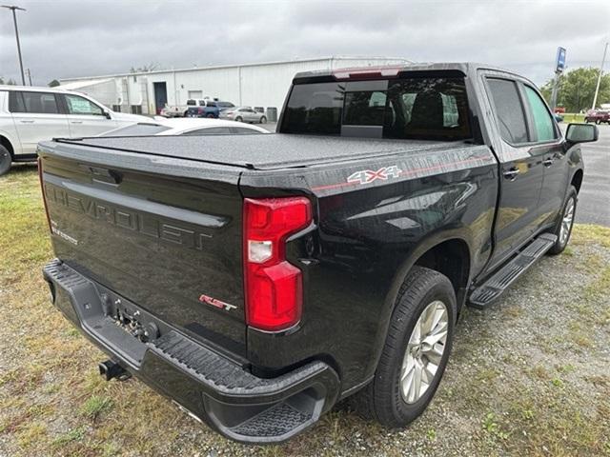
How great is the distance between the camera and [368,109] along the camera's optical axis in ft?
11.8

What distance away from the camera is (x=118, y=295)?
2.30 m

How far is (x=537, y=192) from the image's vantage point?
12.2 ft

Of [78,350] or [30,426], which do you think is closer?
[30,426]

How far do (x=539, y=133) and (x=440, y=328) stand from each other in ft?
7.54

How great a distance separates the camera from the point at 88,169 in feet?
7.18

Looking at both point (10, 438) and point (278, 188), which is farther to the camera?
point (10, 438)

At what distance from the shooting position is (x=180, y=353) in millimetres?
1858

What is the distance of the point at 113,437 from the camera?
2.41 metres

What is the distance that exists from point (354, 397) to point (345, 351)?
53cm

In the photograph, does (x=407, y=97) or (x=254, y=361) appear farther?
(x=407, y=97)

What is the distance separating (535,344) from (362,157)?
2301 millimetres

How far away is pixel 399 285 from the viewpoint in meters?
2.06

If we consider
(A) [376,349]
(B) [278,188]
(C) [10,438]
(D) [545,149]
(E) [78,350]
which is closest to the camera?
(B) [278,188]

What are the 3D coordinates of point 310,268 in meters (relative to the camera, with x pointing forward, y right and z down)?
(1.64, 0.02, 0.14)

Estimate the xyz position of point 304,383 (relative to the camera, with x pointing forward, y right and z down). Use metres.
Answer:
(1.71, 0.00, 0.59)

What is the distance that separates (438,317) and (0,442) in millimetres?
2447

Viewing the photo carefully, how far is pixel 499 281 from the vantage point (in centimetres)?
345

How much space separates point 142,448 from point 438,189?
2.01m

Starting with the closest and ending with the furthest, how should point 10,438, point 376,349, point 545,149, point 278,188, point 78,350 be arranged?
point 278,188
point 376,349
point 10,438
point 78,350
point 545,149

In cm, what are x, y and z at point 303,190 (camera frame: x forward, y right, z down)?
(161, -1, -13)

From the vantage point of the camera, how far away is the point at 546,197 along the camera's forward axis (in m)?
4.05

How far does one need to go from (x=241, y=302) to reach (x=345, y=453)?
118 centimetres
